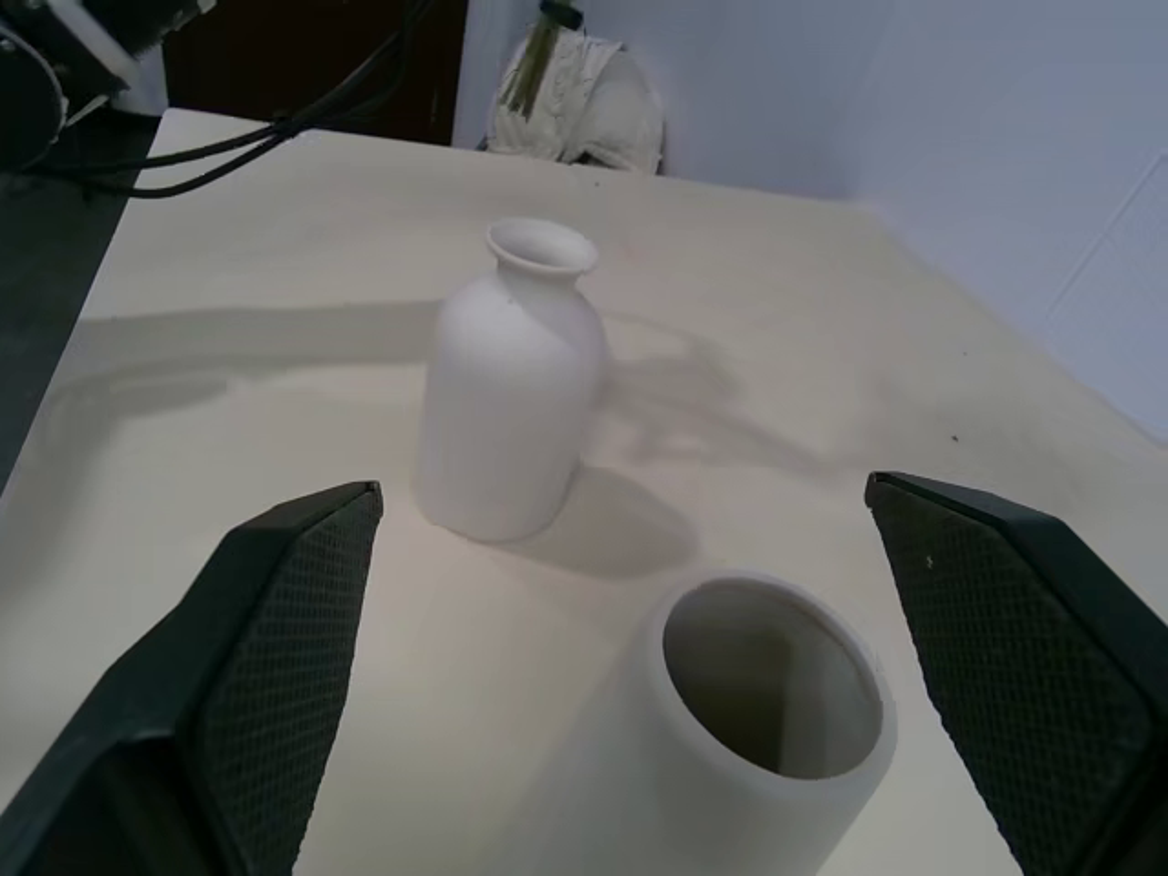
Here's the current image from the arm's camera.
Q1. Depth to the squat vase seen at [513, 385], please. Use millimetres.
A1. 285 millimetres

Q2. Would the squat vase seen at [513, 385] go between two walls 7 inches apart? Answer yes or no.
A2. yes

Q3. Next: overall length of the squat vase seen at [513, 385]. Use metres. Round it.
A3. 0.14 metres

